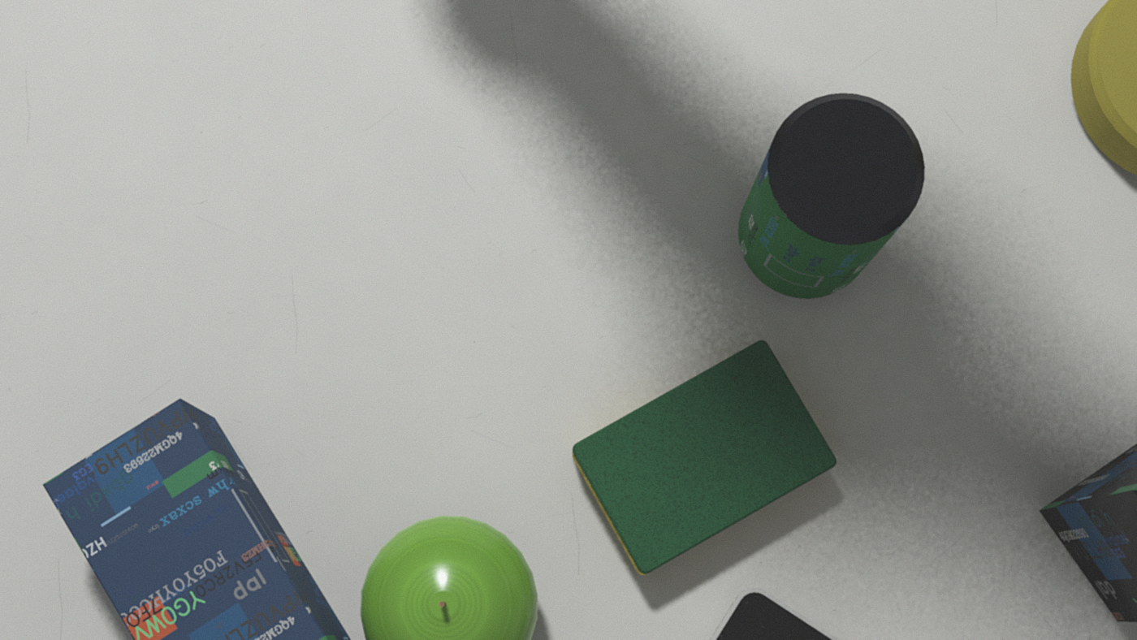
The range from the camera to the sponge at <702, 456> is twenty-eight inches.
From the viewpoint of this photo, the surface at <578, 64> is thirty-one inches away.
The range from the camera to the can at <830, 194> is twenty-six inches.
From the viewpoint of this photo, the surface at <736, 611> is twenty-nine inches away.
